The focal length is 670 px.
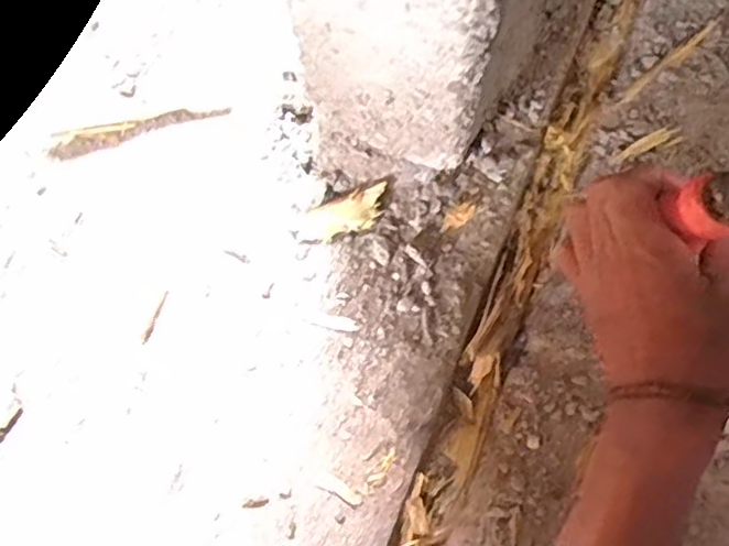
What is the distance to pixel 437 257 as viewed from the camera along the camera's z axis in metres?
0.478

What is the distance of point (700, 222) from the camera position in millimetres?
314

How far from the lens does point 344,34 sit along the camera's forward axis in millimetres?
345

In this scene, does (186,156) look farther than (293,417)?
Yes

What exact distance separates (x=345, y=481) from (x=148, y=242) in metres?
0.224

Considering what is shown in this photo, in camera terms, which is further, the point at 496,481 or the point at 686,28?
the point at 686,28

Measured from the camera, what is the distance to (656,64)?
0.531m

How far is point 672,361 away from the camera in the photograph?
0.323m

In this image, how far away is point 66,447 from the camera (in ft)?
1.510

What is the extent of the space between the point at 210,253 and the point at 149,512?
18.3 cm

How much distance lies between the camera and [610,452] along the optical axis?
328 mm

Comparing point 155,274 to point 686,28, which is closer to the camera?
point 155,274

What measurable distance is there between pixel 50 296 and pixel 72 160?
108 millimetres

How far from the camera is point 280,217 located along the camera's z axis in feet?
1.617

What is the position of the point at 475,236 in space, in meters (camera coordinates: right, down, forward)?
(0.080, -0.027, 0.483)

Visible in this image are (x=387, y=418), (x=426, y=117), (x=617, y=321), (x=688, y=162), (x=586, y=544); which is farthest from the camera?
(x=688, y=162)

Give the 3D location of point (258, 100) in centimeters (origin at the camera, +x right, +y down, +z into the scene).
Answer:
(-8.3, -13.4, 51.9)

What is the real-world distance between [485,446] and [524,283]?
0.122 metres

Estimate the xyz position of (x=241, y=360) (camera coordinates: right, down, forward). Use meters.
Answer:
(-0.087, 0.062, 0.471)

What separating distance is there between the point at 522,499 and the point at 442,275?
0.526 feet

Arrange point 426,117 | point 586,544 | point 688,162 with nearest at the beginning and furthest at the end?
point 586,544 < point 426,117 < point 688,162

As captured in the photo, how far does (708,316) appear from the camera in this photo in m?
0.319

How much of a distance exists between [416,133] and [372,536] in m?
0.261
